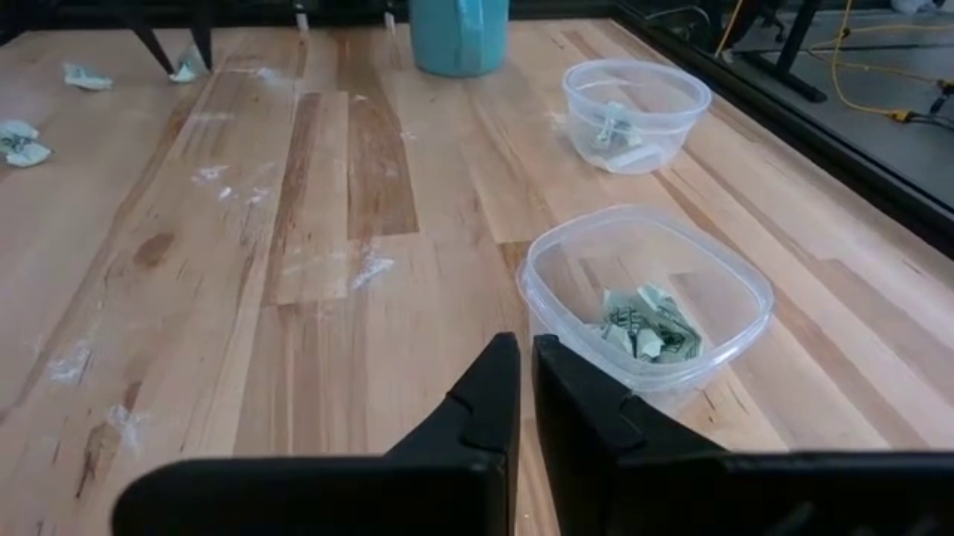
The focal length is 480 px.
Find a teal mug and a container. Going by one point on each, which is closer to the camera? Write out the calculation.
Teal mug: at (458, 27), depth ≈ 45.1 cm
Container: at (628, 113), depth ≈ 31.9 cm
Compare the depths: 31.9 < 45.1
Closer to the camera: container
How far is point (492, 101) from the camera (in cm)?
45.2
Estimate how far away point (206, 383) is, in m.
0.212
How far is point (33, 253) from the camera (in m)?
0.271
